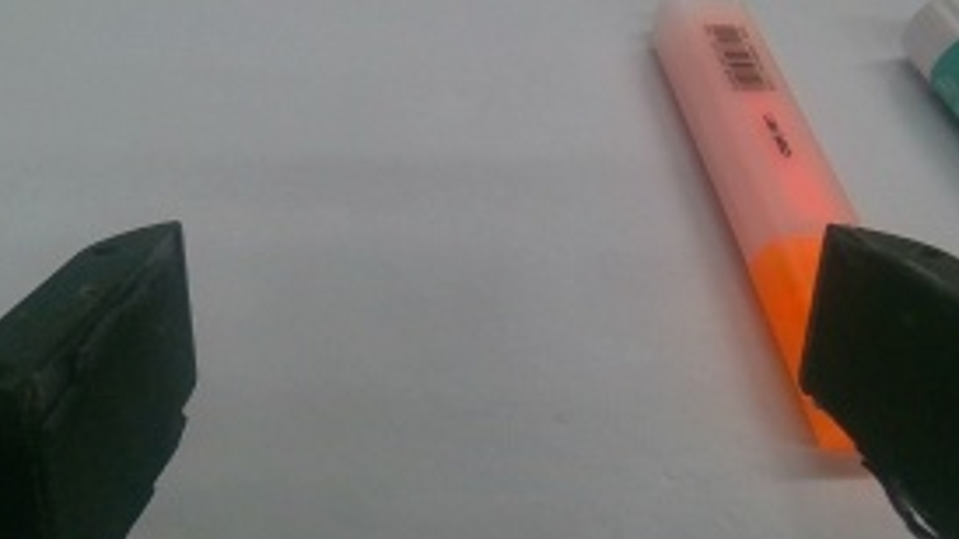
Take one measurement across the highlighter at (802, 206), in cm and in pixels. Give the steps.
Real size ~ 2.3 cm
Endpoints: (736, 234), (840, 191)
Size in pixels = sqrt((840 - 736)**2 + (234 - 191)**2) = 113 px
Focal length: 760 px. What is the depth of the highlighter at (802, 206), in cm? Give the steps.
Distance from the camera = focal length * real size / size in pixels = 760 * 2.3 / 113 = 15.5 cm
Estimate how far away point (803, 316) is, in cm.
14.1
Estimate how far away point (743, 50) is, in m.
0.181
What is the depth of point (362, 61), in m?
0.193
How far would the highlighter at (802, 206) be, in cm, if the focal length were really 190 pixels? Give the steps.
Distance from the camera = focal length * real size / size in pixels = 190 * 2.3 / 113 = 3.9 cm
